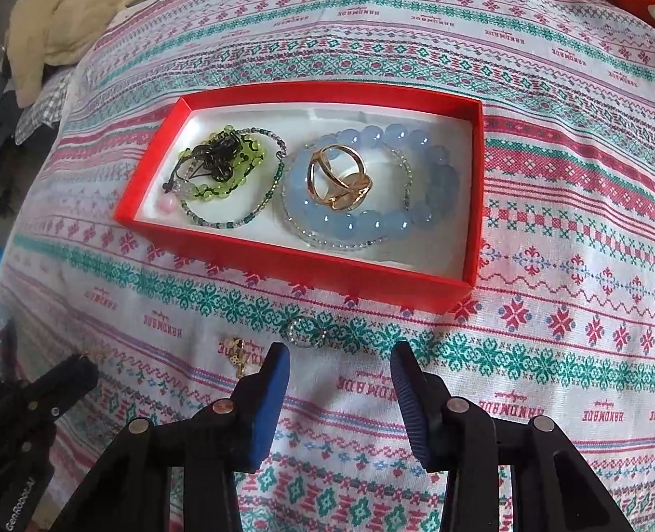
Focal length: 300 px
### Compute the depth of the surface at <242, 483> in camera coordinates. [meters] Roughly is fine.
0.12

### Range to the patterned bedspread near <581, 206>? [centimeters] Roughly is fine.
13

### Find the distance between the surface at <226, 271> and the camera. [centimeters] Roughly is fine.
16

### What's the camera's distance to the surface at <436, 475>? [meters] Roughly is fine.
0.11

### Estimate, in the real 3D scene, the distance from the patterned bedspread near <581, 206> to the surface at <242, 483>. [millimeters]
250

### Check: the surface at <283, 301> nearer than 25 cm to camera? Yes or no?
yes

